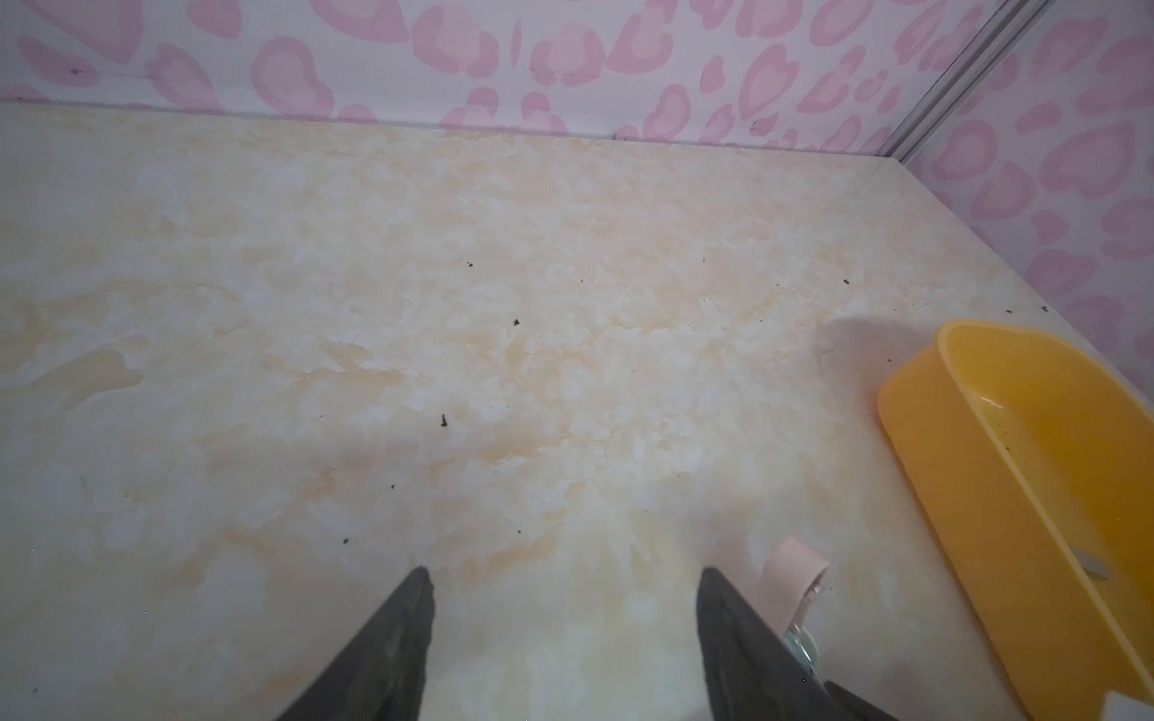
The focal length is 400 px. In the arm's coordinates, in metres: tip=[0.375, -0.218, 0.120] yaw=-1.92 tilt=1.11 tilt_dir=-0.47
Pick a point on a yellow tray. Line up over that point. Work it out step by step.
Yellow tray: pixel (923, 437)
Spot straight below the gripper: (501, 632)
Gap right in the picture ≈ 0.265 m
Gap up in the picture ≈ 0.100 m
Picture right, in the arm's axes = (cos(yaw), sin(yaw)) = (cos(-1.92), sin(-1.92)) = (-0.342, -0.940)
Picture up, in the arm's axes = (-sin(yaw), cos(yaw)) = (0.940, -0.342)
Move = gap right × picture right + gap up × picture up = 0.265 × (-0.342, -0.940) + 0.100 × (0.940, -0.342) = (0.003, -0.283) m
Goal = tip + move = (0.375, -0.218) + (0.003, -0.283) = (0.378, -0.501) m
Distance to move = √(0.003² + (-0.283)²) = 0.283 m
Lined up before moving (within 0.02 m)? 0.283 ≥ 0.02, so no
